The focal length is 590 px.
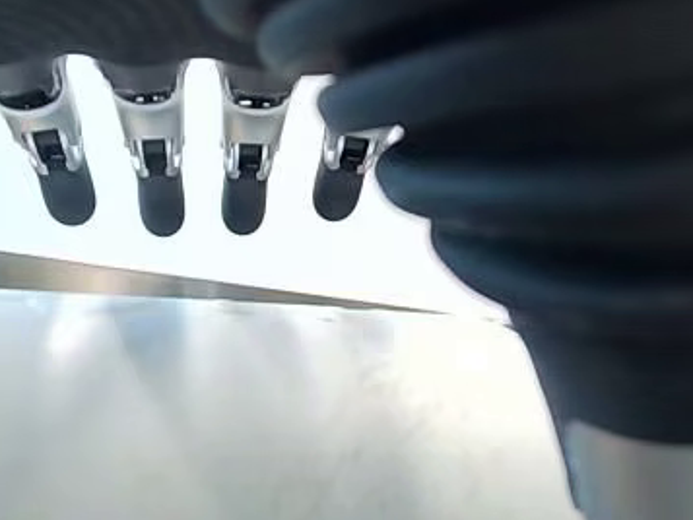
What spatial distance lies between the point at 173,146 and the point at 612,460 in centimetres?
12.8

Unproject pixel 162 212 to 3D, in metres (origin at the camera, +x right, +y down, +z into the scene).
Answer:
(-0.058, -0.015, 0.178)

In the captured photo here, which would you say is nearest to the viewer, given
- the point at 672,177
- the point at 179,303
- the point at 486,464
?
the point at 672,177

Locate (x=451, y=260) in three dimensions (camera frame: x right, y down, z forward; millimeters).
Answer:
(13, 0, 81)

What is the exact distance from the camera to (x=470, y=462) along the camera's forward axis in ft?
0.341

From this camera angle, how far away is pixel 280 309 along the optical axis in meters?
0.107

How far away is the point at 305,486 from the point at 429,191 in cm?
5.0

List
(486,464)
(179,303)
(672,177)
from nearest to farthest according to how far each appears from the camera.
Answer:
1. (672,177)
2. (179,303)
3. (486,464)

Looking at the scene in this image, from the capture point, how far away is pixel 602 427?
7.3 cm

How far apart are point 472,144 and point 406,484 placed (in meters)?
0.059

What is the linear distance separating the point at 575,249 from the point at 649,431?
0.022 meters

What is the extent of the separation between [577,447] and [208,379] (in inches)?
1.87

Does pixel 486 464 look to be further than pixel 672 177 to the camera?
Yes

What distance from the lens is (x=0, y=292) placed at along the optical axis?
0.073 meters

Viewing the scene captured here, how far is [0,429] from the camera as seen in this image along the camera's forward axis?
66 mm

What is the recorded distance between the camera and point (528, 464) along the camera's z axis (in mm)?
107

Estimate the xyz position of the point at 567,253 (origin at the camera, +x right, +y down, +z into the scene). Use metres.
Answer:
(0.023, -0.001, 0.066)

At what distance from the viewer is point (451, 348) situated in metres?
0.114

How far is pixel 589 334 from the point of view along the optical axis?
6.7 centimetres

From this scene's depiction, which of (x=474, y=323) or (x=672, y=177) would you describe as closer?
(x=672, y=177)

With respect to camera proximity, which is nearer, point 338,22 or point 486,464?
point 338,22

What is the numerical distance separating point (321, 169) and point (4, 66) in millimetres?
94

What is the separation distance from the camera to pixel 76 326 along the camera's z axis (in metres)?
0.071
